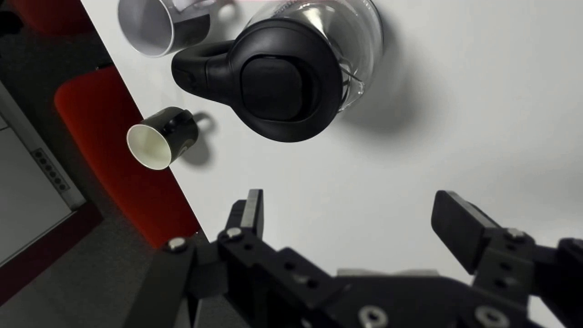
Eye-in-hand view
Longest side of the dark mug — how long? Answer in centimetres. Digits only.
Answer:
12.7
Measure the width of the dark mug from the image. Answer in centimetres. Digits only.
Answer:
8.4
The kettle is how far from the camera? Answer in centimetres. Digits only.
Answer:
25.9
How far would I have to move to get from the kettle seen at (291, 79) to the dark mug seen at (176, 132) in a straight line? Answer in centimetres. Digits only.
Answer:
34.0
